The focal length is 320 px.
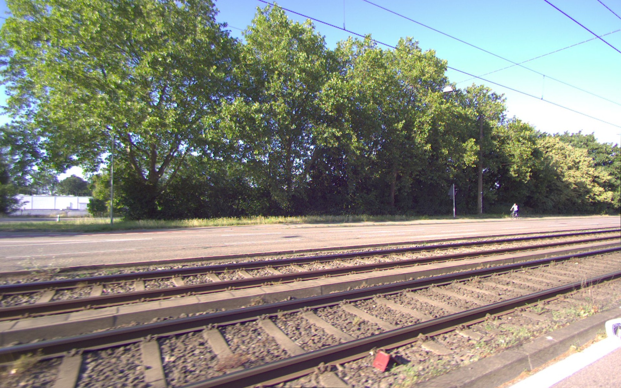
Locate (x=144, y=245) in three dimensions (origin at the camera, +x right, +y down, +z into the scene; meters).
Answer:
(-5.52, 1.55, 10.42)

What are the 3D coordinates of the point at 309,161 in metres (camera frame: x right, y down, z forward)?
(-0.33, -3.16, 29.96)

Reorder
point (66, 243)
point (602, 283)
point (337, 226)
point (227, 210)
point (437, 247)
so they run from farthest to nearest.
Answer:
point (227, 210)
point (337, 226)
point (66, 243)
point (437, 247)
point (602, 283)

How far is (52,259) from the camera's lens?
25.5 ft

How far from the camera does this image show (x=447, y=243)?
10999 mm

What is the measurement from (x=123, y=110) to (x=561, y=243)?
70.7 ft

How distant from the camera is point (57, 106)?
1815 centimetres

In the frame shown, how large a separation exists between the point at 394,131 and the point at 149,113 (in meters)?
19.9

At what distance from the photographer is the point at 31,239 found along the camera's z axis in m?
12.4

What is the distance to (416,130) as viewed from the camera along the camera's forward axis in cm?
2951

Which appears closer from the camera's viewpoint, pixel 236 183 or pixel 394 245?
pixel 394 245

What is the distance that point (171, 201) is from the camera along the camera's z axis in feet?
86.4

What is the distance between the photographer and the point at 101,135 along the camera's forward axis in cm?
2495

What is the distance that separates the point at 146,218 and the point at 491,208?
39063 mm

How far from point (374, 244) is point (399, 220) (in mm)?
16288

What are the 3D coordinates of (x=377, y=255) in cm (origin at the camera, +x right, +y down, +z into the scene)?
(182, 161, 901)

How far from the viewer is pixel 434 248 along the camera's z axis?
1043 centimetres

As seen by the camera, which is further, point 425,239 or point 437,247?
point 425,239

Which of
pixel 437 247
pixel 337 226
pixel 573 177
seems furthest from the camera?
pixel 573 177

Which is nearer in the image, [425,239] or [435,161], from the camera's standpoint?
[425,239]

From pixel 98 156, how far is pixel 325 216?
1894cm

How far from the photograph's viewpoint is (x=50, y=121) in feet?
69.0

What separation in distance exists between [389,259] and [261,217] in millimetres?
16268
